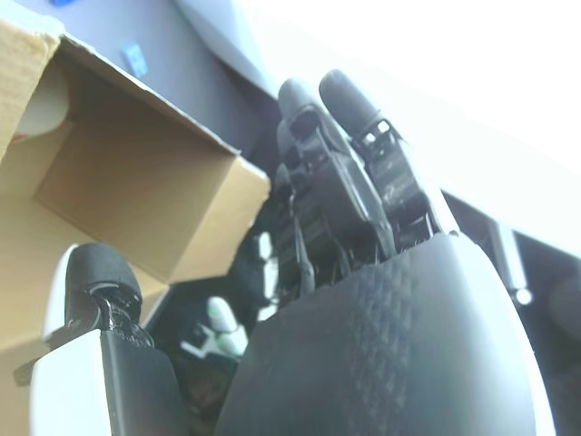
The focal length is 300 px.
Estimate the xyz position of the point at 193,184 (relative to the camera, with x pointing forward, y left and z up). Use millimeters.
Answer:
(280, 109, 44)

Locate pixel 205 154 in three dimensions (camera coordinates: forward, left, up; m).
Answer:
(0.280, 0.098, 0.072)

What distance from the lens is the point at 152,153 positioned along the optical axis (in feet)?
0.954

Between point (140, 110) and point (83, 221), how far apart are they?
0.123 m

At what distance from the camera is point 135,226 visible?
11.04 inches

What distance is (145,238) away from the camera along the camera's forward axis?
277 mm

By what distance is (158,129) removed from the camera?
0.293 meters

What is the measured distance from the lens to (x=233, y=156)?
0.275 m

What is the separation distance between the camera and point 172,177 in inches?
11.17

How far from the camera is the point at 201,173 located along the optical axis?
28.0cm

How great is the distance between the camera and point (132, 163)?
0.292 metres

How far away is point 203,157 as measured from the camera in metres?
0.280

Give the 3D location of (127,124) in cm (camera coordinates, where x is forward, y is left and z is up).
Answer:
(30.1, 18.5, 10.8)
